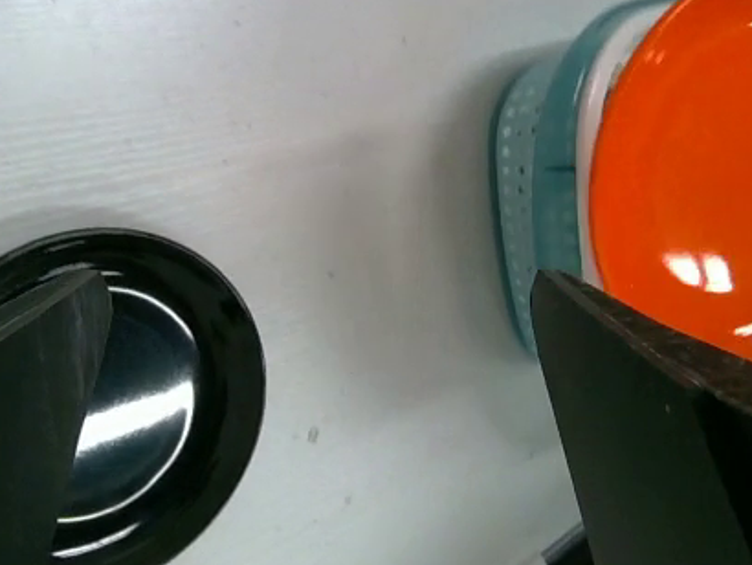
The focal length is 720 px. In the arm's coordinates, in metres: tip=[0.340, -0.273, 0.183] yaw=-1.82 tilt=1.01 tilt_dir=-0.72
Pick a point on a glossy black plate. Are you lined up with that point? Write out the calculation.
Glossy black plate: pixel (175, 417)
Spot straight below the gripper: (89, 237)
Gap right in the picture ~ 0.040 m
Gap up in the picture ~ -0.083 m
Picture right, in the arm's axes = (cos(yaw), sin(yaw)) = (cos(-1.82), sin(-1.82)) = (-0.247, -0.969)
Picture up, in the arm's axes = (-sin(yaw), cos(yaw)) = (0.969, -0.247)
Move = gap right * picture right + gap up * picture up = 0.040 * (-0.247, -0.969) + (-0.083) * (0.969, -0.247) = (-0.090, -0.018) m
New position = tip + move = (0.340, -0.273) + (-0.090, -0.018) = (0.250, -0.291) m
Length of the move = sqrt((-0.090)**2 + (-0.018)**2) = 0.092 m
Lined up (within 0.02 m)? 0.092 >= 0.02, so no
